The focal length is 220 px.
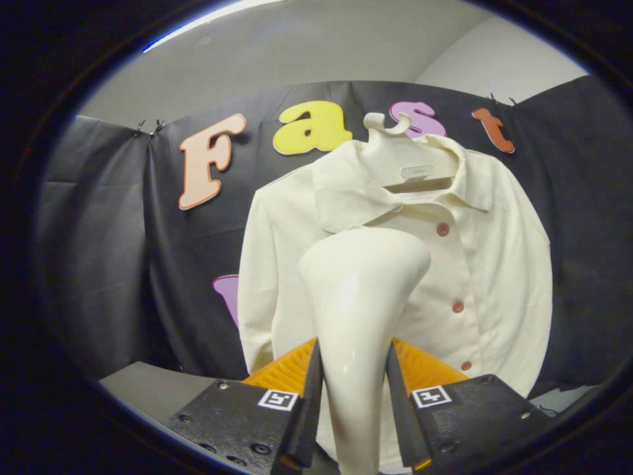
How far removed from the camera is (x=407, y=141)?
0.765 ft

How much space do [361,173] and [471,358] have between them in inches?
10.72

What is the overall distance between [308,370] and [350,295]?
2.16 inches

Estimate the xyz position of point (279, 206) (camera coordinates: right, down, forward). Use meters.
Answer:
(-0.040, -0.038, 0.231)

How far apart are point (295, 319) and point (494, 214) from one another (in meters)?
0.270

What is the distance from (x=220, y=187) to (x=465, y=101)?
1005 millimetres

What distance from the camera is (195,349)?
522mm

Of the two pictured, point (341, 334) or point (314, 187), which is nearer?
point (341, 334)

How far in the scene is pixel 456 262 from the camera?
0.621ft

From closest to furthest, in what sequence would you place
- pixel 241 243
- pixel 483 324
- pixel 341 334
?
1. pixel 341 334
2. pixel 483 324
3. pixel 241 243

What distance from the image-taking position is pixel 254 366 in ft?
0.602

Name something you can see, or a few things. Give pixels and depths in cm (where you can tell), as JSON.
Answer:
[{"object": "hanger", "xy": [402, 161]}, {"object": "steamer", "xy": [356, 310], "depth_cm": 11.3}, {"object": "shirt", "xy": [491, 264], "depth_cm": 18.6}]

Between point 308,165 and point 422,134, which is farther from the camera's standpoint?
point 422,134

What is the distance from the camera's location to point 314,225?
213 mm

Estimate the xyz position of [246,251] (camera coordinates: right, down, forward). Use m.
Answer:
(-0.076, 0.016, 0.223)

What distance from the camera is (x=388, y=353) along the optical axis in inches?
4.15

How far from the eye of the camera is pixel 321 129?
0.568m

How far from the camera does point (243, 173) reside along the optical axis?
0.565 metres
